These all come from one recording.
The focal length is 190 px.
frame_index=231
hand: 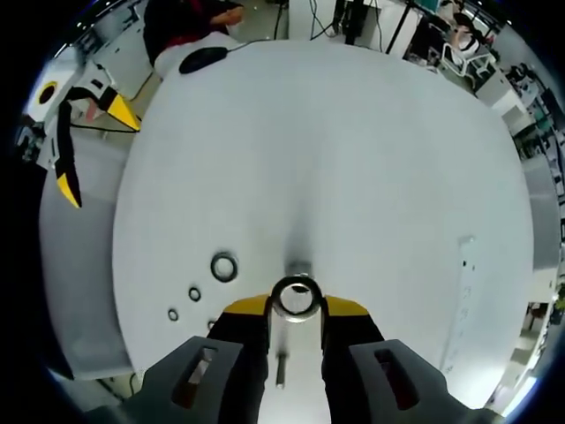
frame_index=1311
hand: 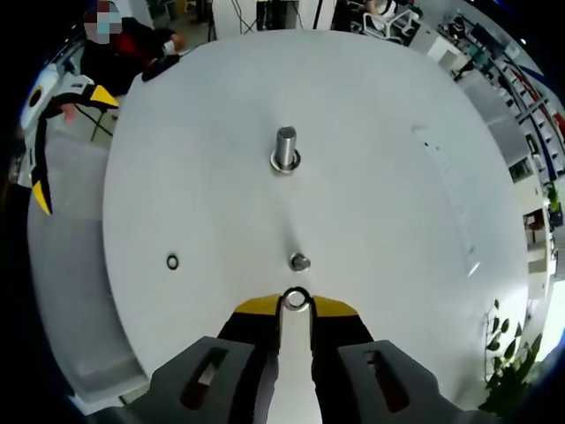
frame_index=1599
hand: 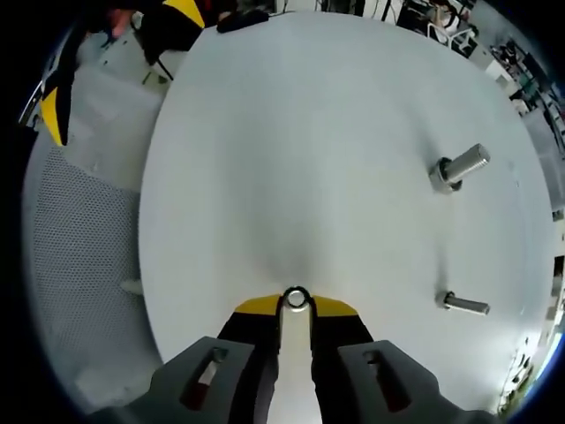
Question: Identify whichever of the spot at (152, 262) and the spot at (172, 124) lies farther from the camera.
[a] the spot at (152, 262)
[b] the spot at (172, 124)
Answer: [b] the spot at (172, 124)

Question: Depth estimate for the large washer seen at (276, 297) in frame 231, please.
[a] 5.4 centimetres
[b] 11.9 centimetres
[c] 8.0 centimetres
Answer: [b] 11.9 centimetres

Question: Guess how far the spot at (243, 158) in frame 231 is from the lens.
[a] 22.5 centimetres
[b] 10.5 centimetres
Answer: [a] 22.5 centimetres

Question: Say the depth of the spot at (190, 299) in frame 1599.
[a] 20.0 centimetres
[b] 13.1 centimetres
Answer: [b] 13.1 centimetres

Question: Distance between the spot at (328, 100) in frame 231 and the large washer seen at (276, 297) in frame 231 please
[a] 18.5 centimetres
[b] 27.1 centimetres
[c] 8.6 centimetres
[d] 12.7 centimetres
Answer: [b] 27.1 centimetres

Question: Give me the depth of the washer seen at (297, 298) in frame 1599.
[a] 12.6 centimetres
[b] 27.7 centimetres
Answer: [a] 12.6 centimetres

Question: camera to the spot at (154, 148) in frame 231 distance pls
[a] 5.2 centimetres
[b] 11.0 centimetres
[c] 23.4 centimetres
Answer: [c] 23.4 centimetres

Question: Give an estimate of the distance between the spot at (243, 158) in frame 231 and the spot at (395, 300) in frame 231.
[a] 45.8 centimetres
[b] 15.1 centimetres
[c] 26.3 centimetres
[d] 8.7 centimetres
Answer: [c] 26.3 centimetres

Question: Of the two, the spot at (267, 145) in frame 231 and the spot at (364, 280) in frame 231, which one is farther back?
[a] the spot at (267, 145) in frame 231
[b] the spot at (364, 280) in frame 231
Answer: [a] the spot at (267, 145) in frame 231

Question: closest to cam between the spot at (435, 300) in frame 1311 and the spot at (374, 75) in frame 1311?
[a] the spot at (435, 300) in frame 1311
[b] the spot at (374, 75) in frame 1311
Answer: [a] the spot at (435, 300) in frame 1311

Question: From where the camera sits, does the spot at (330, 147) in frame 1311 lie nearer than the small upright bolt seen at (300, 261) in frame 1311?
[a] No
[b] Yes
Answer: [a] No

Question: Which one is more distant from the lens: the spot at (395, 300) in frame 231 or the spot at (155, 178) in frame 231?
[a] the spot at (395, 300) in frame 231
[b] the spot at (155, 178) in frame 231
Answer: [b] the spot at (155, 178) in frame 231

